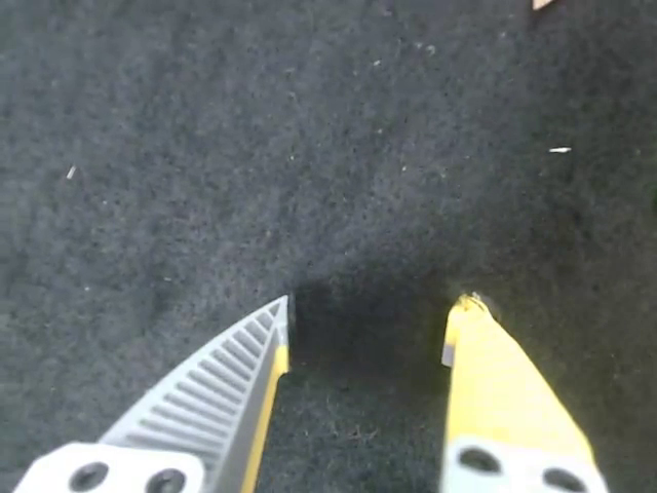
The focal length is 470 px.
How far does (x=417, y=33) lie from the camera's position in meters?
0.110

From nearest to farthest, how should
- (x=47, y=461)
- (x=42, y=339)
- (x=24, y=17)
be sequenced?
(x=47, y=461)
(x=24, y=17)
(x=42, y=339)

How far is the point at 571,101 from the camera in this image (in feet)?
0.376

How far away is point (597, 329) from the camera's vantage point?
0.131m

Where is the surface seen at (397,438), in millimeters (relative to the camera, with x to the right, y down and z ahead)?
(24, 59, 140)

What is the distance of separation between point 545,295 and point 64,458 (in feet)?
0.384

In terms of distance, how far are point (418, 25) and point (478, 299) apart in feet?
0.234

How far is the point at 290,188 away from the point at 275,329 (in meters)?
0.036

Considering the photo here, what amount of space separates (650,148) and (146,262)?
133 millimetres

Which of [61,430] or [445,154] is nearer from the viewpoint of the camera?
[445,154]

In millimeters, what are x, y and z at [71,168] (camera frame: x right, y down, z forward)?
(-62, -18, 119)

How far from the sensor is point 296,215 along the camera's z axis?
4.80 inches

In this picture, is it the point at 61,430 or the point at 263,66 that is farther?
the point at 61,430

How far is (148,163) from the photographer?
0.119 metres

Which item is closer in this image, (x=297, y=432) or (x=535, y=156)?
(x=535, y=156)

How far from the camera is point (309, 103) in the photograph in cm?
11.5

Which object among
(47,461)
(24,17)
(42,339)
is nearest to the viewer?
(47,461)

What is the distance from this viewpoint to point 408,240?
0.124 m

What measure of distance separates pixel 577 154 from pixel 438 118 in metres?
0.036

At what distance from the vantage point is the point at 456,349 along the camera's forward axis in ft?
0.356

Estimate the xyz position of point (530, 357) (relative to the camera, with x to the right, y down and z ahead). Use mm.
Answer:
(60, 33, 133)

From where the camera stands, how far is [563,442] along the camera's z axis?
0.081 metres

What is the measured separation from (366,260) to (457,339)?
0.030m
